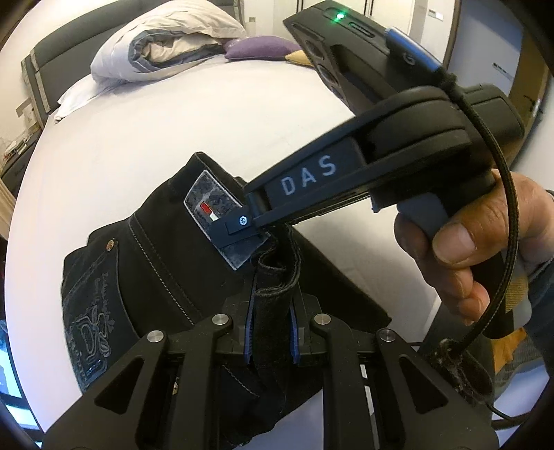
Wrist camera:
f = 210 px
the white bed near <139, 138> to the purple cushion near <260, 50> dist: 72cm
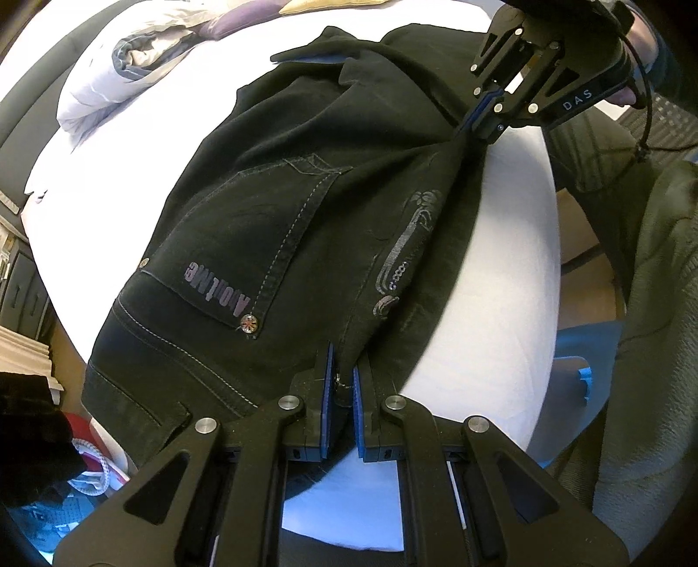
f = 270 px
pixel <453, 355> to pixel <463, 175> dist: 13cm
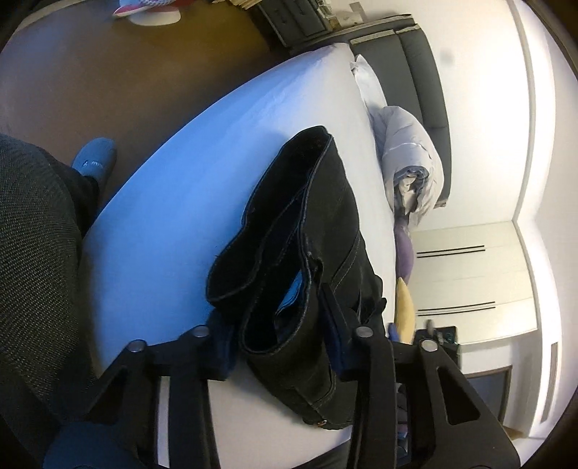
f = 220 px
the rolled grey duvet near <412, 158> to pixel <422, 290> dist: 245cm
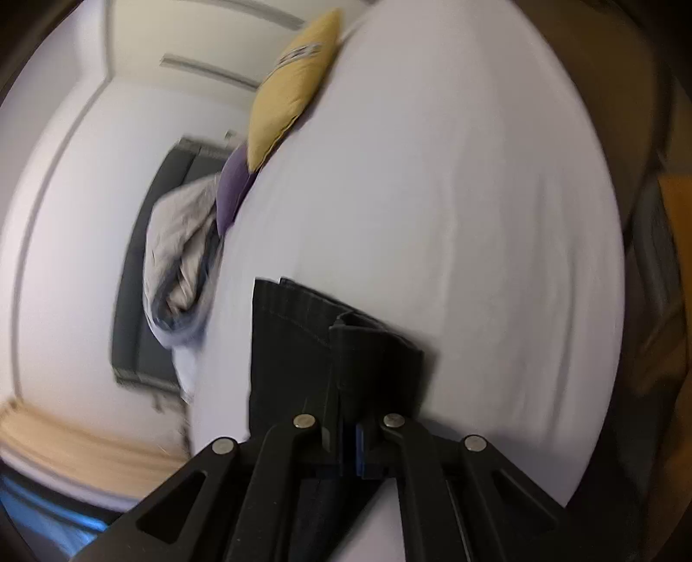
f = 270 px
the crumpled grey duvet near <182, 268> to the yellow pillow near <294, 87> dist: 86cm
